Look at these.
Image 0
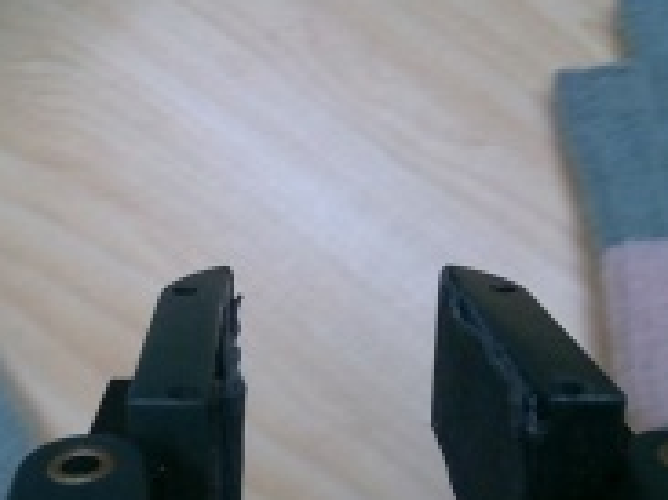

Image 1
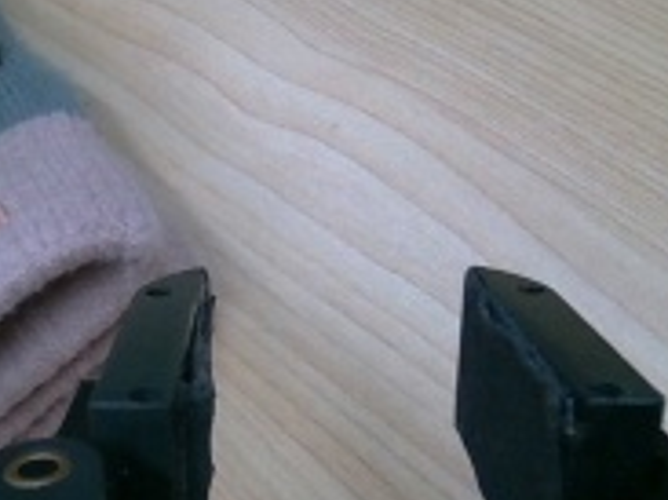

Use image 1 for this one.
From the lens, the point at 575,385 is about 7.4 cm away.
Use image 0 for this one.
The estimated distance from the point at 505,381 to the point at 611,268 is 15.9 cm.
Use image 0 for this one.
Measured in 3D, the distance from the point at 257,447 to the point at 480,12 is 16.8 cm.
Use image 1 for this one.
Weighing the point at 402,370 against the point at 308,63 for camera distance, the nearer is the point at 402,370.
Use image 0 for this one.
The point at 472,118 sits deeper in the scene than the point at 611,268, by 3.6 cm.
